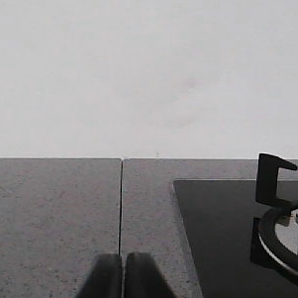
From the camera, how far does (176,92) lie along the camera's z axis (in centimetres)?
65.2

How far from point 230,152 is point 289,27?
0.575 feet

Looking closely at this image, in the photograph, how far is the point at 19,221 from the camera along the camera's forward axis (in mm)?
456

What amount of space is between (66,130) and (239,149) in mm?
237

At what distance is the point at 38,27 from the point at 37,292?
37.8cm

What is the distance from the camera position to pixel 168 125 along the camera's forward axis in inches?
26.17

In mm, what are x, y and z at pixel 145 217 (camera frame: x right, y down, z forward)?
(-3, 67, 479)

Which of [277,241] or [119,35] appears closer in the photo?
[277,241]

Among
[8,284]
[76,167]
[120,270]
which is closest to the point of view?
[120,270]

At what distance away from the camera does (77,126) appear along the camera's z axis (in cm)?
65.8

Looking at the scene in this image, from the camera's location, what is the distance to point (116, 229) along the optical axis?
450mm

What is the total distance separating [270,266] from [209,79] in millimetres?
326

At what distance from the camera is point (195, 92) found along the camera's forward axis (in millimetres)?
653

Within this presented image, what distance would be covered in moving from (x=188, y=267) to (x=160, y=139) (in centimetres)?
30.6

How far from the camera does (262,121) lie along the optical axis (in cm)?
67.0

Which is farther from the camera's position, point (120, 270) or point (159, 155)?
point (159, 155)

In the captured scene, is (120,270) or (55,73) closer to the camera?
(120,270)

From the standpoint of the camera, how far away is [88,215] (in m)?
0.476

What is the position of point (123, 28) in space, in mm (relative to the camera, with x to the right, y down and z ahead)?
(-32, -152, 623)

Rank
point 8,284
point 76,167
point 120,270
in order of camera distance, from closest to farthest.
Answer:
point 120,270 < point 8,284 < point 76,167

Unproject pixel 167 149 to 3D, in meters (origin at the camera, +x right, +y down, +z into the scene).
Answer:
(0.026, 0.000, 0.673)

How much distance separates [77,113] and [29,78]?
0.077 metres

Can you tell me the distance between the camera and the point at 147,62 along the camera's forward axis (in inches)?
25.13
